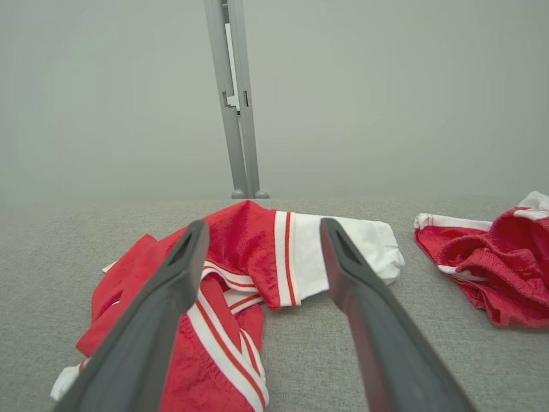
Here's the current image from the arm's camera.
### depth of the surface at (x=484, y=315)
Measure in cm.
Roughly 25.0 cm

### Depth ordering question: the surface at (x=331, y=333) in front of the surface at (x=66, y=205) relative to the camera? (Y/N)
Y

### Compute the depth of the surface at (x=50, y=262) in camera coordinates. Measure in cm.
Roughly 33.8 cm

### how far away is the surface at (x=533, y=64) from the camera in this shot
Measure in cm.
Roughly 57.9 cm

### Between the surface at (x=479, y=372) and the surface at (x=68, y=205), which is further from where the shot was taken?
The surface at (x=68, y=205)

